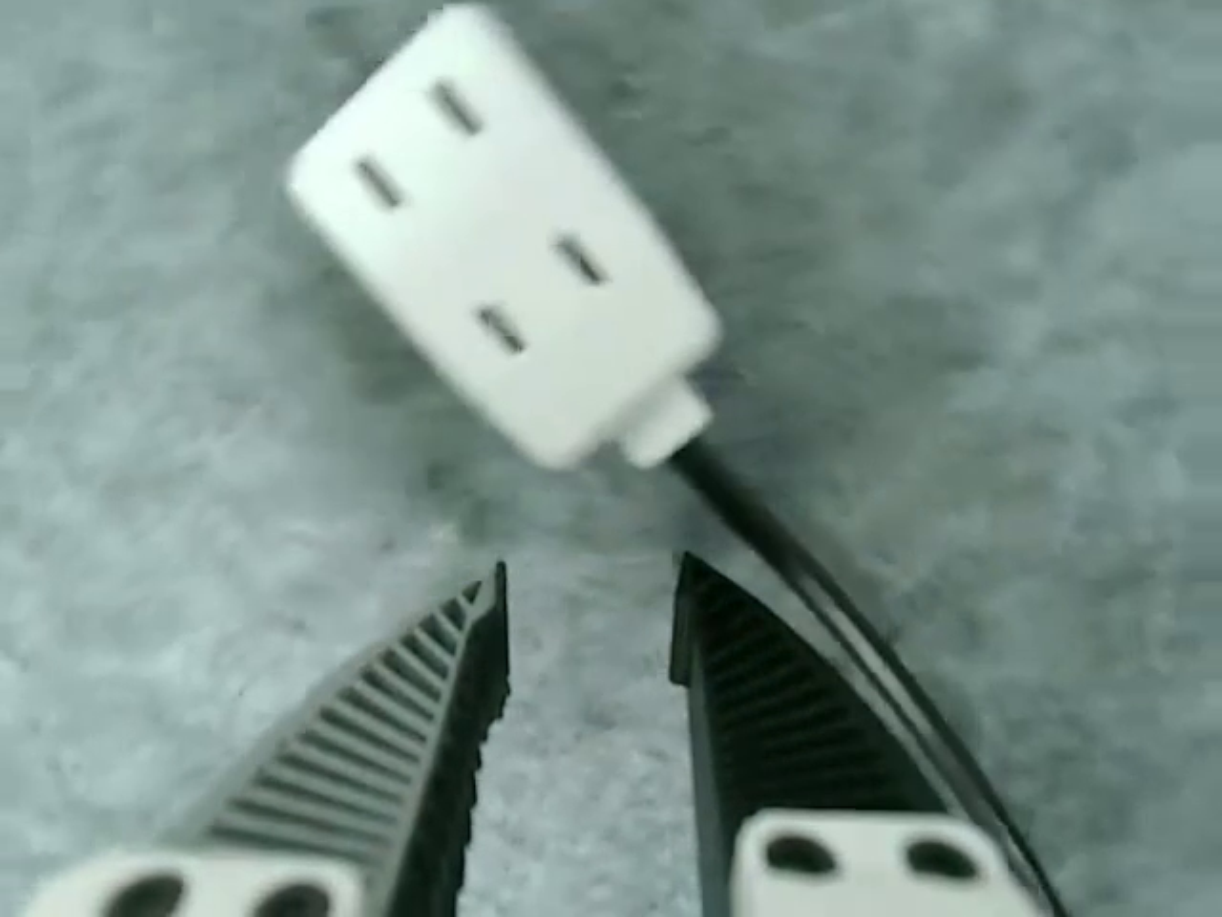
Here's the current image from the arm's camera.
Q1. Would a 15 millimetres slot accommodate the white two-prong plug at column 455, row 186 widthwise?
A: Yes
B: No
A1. B

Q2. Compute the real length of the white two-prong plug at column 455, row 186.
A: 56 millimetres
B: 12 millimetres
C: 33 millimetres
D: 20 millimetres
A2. A

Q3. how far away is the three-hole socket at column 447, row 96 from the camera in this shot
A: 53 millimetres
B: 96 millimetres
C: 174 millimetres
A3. B

